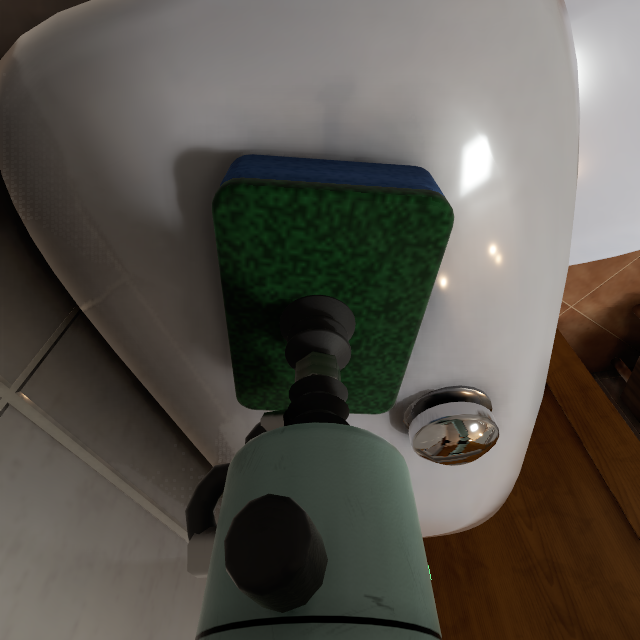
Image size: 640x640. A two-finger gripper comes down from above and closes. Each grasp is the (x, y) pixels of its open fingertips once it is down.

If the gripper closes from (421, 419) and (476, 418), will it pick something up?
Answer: No

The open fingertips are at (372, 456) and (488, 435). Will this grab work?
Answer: No

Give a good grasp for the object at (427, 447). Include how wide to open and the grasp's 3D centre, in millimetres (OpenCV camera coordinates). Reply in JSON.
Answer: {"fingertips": [[385, 430], [513, 400]], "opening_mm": 63, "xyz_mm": [64, 48, 186]}

